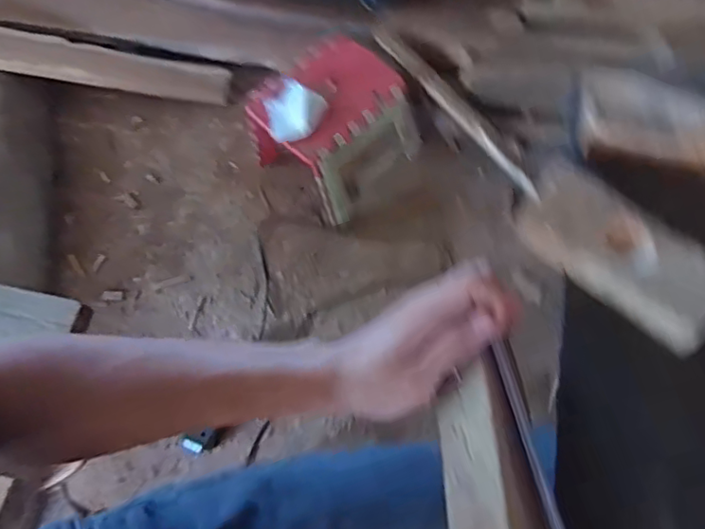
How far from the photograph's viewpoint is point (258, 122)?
1125 millimetres

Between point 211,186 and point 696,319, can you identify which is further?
point 211,186

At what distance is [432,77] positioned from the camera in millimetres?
1212

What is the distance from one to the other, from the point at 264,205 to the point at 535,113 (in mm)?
606

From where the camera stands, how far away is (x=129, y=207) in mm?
1331

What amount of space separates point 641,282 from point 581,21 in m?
0.936

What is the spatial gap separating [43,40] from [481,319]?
53.55 inches

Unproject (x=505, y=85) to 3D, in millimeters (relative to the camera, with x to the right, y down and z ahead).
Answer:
(326, -376, 1164)

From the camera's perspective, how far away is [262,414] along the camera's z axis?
0.401 meters

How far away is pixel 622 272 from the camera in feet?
1.116

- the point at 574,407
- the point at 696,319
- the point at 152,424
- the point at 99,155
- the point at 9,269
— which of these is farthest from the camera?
the point at 99,155

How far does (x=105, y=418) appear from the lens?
392 mm

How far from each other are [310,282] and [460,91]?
51.2 centimetres

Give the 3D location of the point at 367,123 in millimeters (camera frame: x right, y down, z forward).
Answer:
(35, -266, 1092)

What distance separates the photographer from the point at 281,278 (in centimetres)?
119.1

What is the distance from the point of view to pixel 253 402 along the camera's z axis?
15.67 inches

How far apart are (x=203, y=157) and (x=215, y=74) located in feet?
0.691

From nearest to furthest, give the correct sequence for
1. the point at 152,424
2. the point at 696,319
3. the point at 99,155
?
the point at 696,319 → the point at 152,424 → the point at 99,155

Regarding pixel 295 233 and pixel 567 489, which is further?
pixel 295 233

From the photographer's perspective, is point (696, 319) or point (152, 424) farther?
point (152, 424)

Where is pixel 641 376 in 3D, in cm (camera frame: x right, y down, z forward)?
(18.9, 7.4, 34.5)

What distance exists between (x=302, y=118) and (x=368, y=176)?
189mm

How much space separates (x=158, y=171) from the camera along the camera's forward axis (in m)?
1.347
